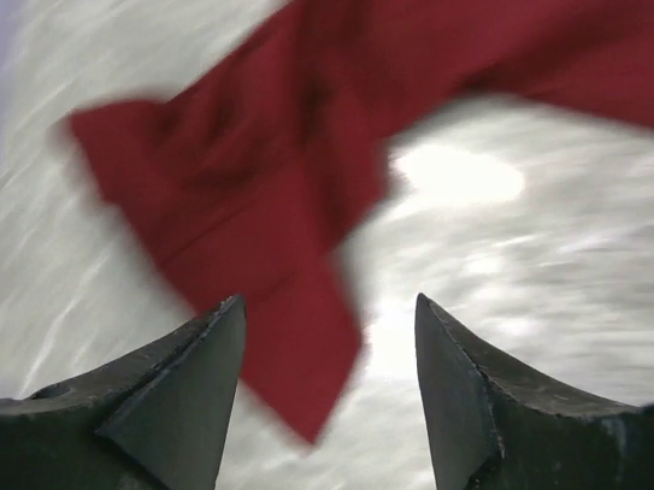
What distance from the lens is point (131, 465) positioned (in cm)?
7.3

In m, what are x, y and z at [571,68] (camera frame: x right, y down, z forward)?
(0.140, -0.102, 0.265)

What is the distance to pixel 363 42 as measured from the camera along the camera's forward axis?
314mm

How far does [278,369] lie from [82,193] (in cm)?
26.5

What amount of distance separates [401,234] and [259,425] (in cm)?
18.8

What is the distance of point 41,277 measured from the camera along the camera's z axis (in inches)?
19.33

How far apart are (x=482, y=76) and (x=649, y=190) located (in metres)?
0.113

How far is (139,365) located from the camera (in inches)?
3.58

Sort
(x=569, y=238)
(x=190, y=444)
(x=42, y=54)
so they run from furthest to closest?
1. (x=42, y=54)
2. (x=569, y=238)
3. (x=190, y=444)

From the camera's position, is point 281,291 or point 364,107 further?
point 281,291

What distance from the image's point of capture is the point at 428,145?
0.307 metres

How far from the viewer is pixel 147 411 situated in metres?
0.078

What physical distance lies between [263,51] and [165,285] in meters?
0.207

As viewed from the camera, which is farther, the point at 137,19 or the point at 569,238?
the point at 137,19

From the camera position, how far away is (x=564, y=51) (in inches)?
10.37

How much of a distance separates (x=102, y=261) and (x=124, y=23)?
0.219 metres

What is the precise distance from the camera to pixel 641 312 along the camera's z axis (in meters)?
0.252

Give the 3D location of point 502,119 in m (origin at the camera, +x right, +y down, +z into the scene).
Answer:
(0.108, -0.077, 0.286)

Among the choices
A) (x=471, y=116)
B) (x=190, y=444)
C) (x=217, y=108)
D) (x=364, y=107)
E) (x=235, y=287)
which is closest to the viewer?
(x=190, y=444)

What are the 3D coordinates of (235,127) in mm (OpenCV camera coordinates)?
(-66, -86, 347)

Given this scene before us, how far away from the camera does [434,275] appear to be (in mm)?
306

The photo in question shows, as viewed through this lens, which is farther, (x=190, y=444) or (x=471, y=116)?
(x=471, y=116)

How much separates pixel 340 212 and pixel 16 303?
39.6 cm
